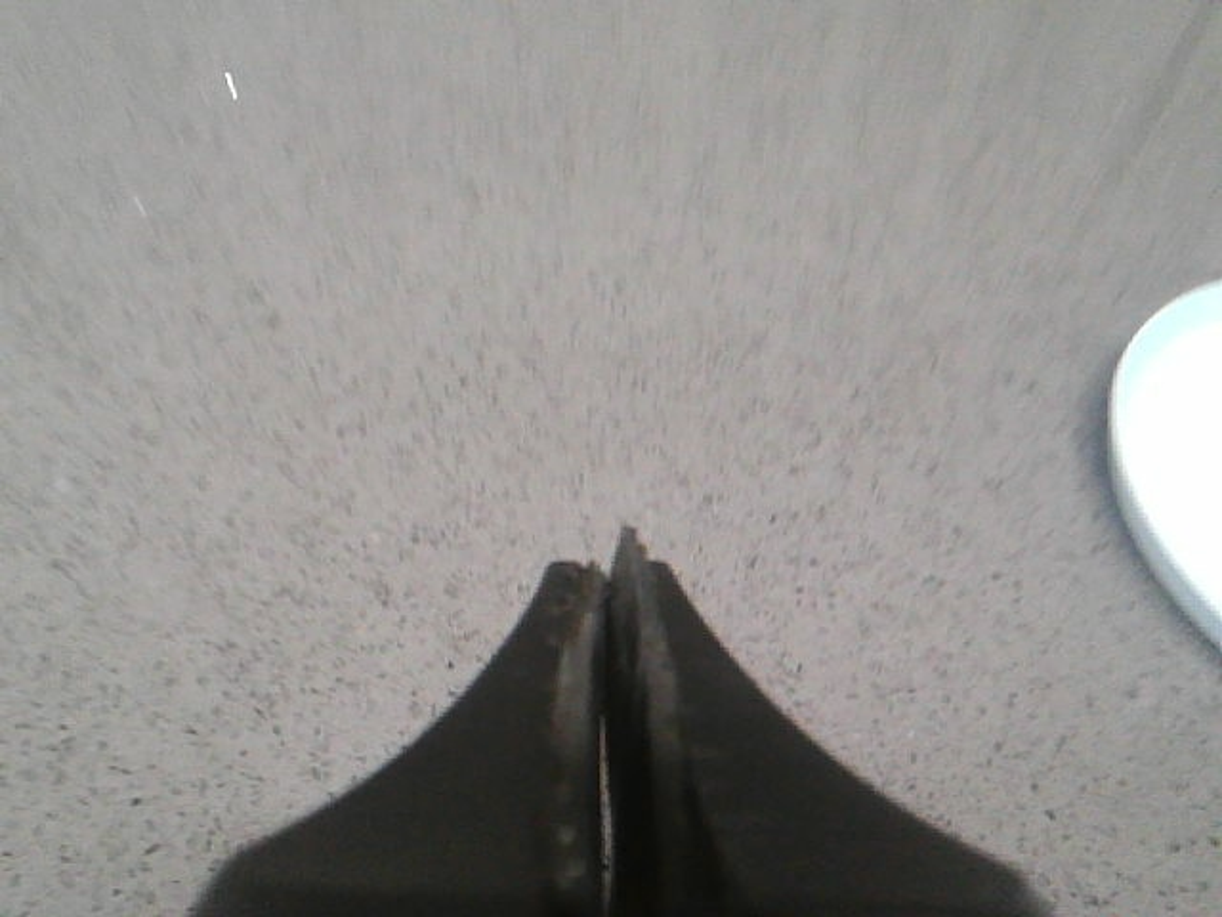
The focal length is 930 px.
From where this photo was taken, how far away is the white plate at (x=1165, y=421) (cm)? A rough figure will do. ~32 centimetres.
